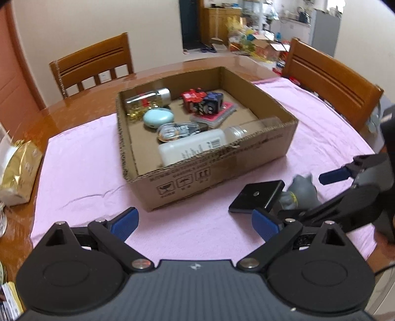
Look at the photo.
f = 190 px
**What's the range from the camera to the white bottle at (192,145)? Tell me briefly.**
The camera sees the white bottle at (192,145) at a depth of 21.4 cm.

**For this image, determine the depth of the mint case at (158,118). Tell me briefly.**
The mint case at (158,118) has a depth from the camera of 31.6 cm.

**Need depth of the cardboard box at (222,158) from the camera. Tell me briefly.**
The distance from the camera to the cardboard box at (222,158) is 21.8 cm.

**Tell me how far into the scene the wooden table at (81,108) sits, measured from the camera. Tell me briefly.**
Relative to the camera, the wooden table at (81,108) sits at a depth of 43.9 cm.

